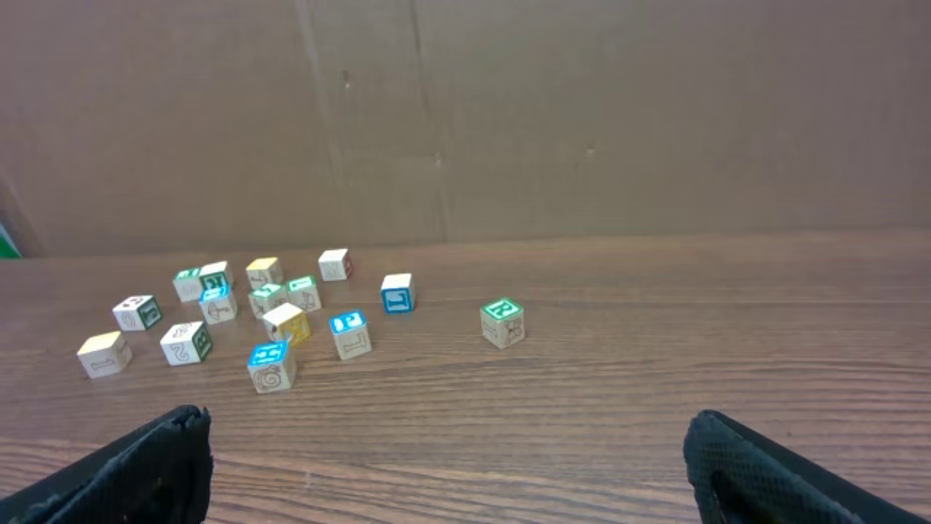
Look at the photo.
Q1. Along the line the hand is pointing, how far ahead of the fingertips does the blue-faced cube located at (272, 366) lie? Round it.
A1. 25 cm

Q2. fingertips to the green-faced cube located at (502, 313), forward component along the gripper's axis only? Round it.
A2. 29 cm

Q3. For alignment with the blue-faced cube located at (272, 366), is a rightward move of the end effector required? Return a boolean.
A3. False

Q4. The green-faced cube located at (502, 313) sits on which side of the fingers, left or right?
A4. Right

